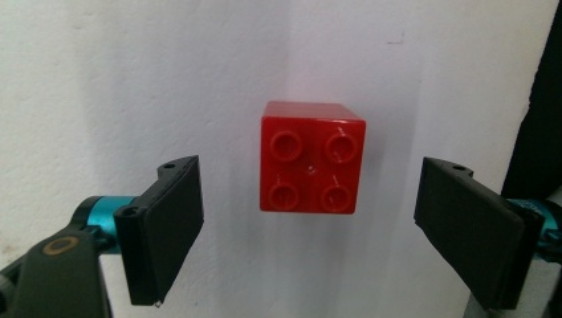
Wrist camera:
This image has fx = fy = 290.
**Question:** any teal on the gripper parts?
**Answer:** Yes, there's a teal band behind each black finger.

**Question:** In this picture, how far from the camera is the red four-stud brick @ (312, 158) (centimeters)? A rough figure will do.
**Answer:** About 8 cm

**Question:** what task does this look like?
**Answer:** lining up to grasp a toy brick

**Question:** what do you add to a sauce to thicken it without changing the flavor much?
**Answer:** a cornstarch slurry

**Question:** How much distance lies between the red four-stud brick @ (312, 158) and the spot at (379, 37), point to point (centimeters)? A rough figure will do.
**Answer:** About 7 cm

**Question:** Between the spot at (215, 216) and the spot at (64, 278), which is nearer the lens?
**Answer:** The spot at (64, 278)

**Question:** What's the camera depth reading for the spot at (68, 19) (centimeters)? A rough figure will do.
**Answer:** About 12 cm

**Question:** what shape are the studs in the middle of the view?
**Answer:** round

